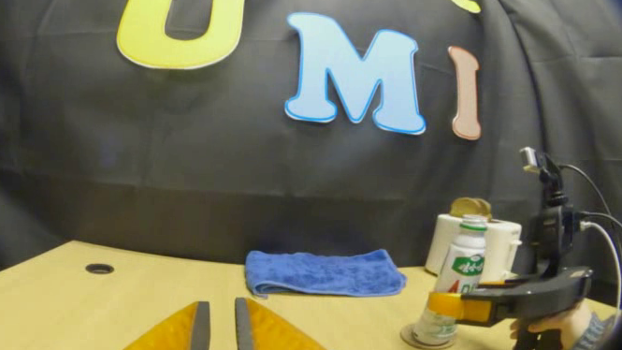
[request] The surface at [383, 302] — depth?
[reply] about 20.8 in
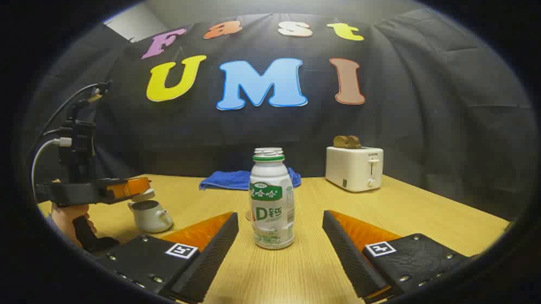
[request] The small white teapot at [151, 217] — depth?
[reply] about 9.1 in
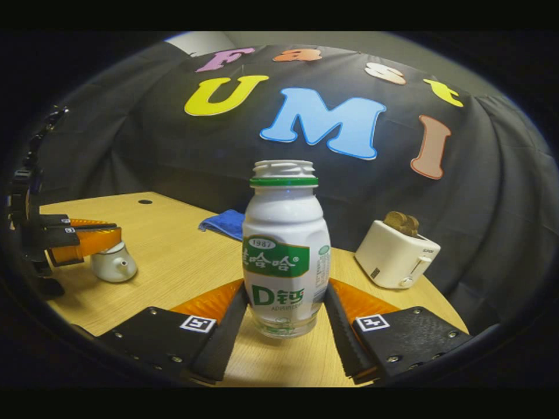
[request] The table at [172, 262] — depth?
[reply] about 10.7 in
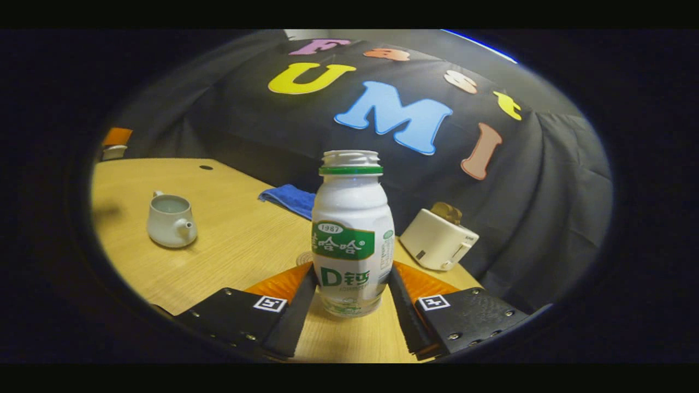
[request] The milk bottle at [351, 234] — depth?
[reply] about 3.9 in
